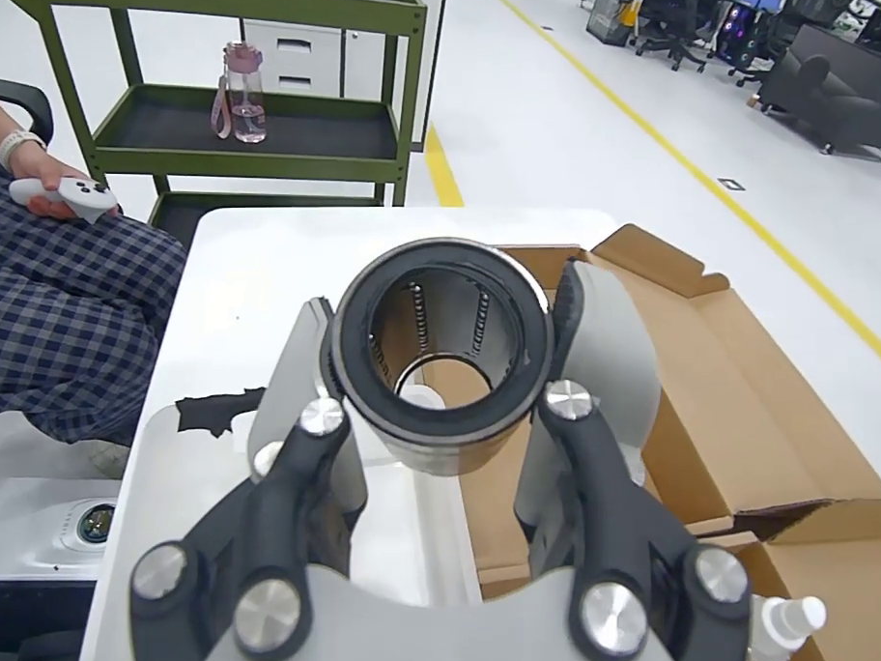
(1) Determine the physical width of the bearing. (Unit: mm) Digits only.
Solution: 51
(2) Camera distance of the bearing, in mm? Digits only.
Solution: 96
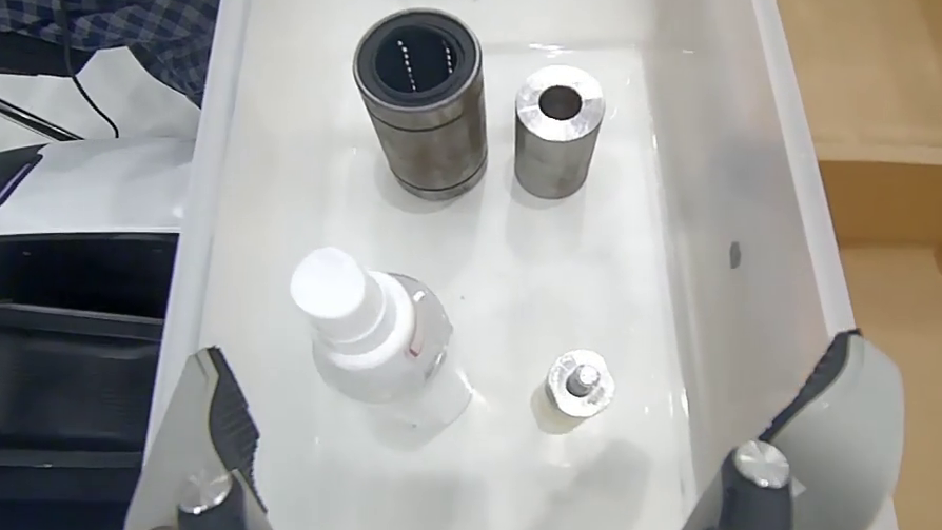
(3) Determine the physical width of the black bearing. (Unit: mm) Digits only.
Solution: 48
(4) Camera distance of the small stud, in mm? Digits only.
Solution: 187
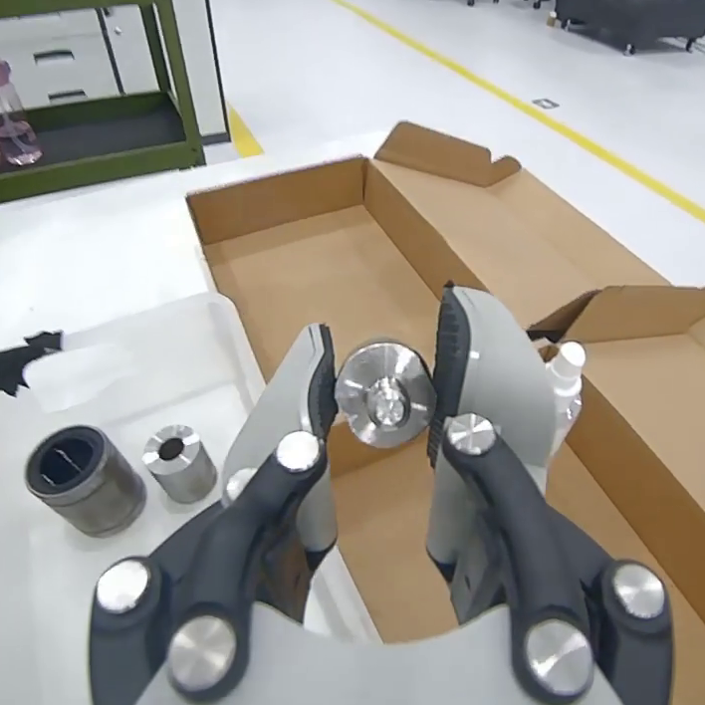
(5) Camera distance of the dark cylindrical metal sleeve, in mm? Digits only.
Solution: 292
